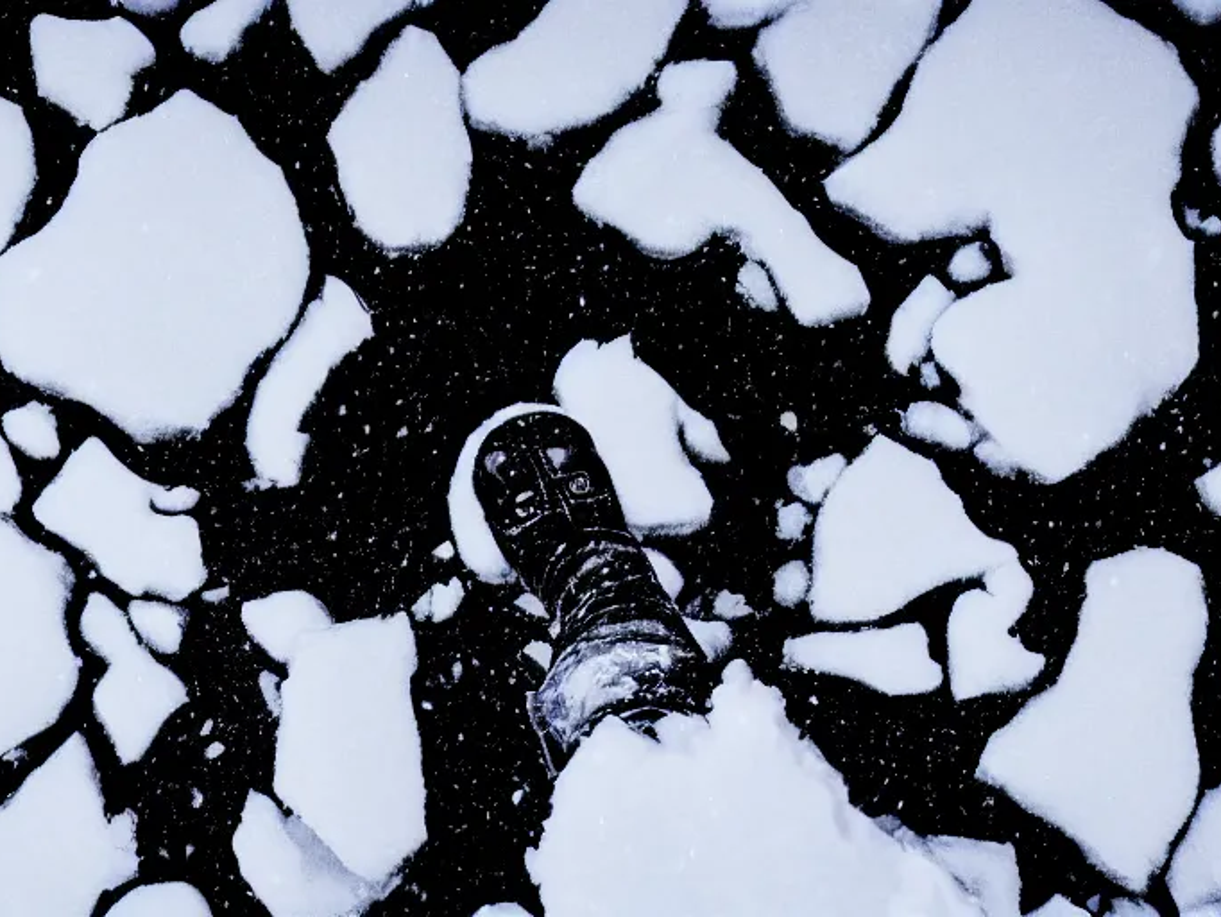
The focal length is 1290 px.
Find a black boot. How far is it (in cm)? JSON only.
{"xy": [584, 582], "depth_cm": 117.3}
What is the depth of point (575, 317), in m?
1.292
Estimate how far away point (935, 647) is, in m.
1.258
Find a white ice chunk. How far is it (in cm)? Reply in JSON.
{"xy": [156, 271], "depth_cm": 126.1}
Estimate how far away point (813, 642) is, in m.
1.263
